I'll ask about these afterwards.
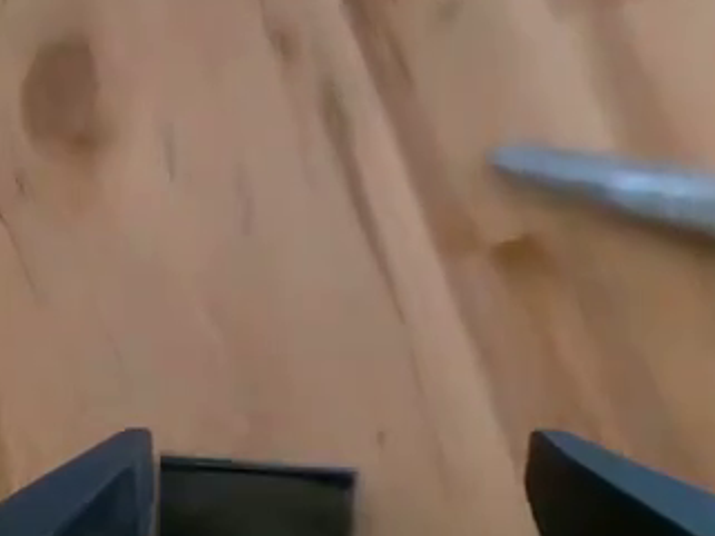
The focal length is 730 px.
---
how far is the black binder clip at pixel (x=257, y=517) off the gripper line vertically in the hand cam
That's 1.7cm down, gripper frame.

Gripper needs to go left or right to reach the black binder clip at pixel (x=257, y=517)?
I'm going with left.

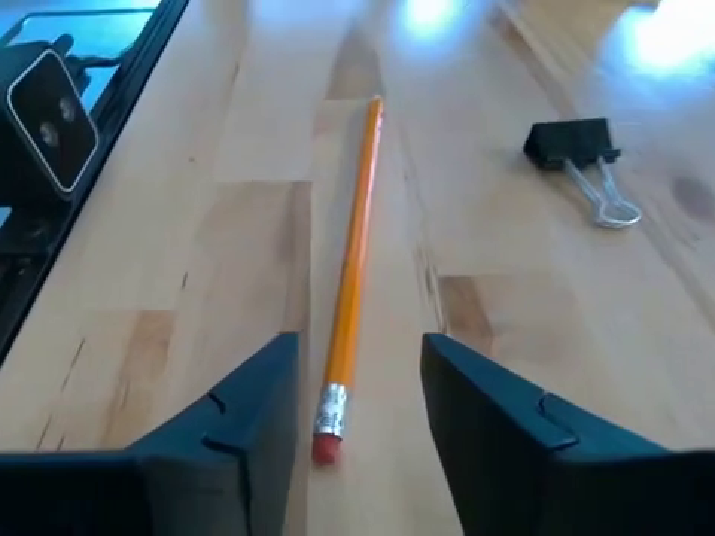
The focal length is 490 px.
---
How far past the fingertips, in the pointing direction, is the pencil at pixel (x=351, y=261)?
6.4cm from the fingertips.

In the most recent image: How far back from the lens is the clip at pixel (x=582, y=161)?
20.3cm or so.

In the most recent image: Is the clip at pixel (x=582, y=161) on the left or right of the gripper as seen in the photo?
Hmm, right.

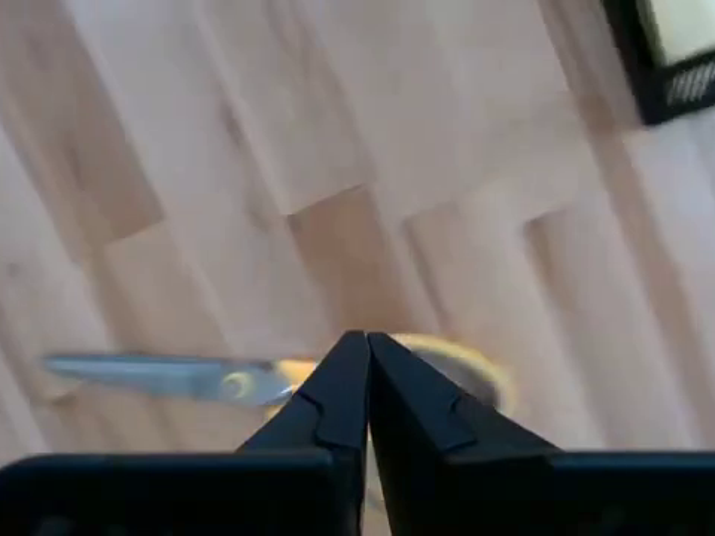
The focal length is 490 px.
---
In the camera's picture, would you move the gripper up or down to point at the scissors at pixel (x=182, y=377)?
Down, as the camera sees it.

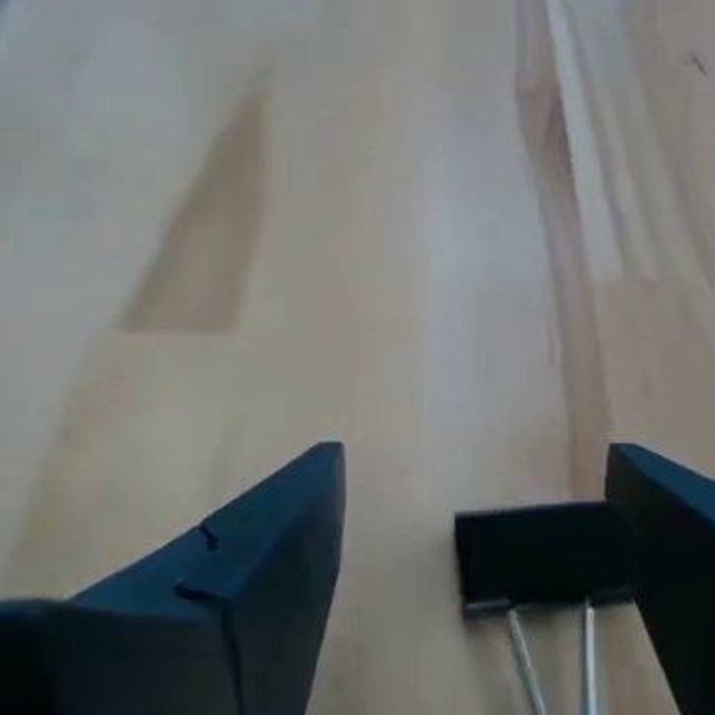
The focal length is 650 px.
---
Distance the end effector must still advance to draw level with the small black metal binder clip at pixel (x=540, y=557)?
0.7cm along the approach axis.

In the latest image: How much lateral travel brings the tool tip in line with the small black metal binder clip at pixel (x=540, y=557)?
Around 1.2cm right.

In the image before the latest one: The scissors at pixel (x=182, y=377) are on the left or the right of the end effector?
Left, judging by the image.

